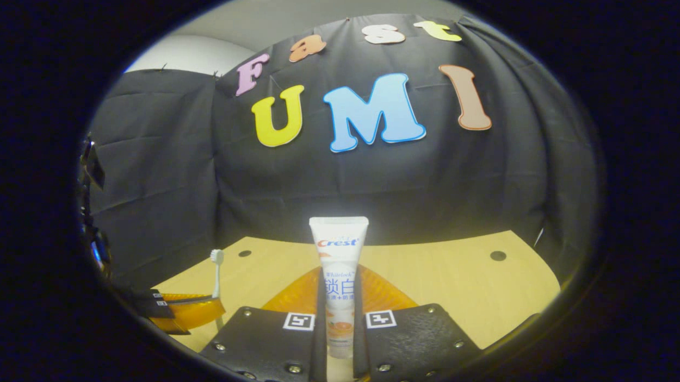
does point <266, 280> sit closer to the lens than point <406, 145> does
(yes/no)
yes

Give me the depth of point <344, 152>. Use meters.
0.652 m

Depth-wise, how much farther is point <342, 110> than point <360, 308> in meters?
0.550 m

Report the depth value at point <428, 232>. Use meters.
0.564 m

Camera-to-point <379, 300> range in meters?
0.085 m

From point <428, 232>, how far is point <344, 152> in meters?
0.465 m

how far point <379, 300> from point <360, 308>
Use meters.
0.015 m

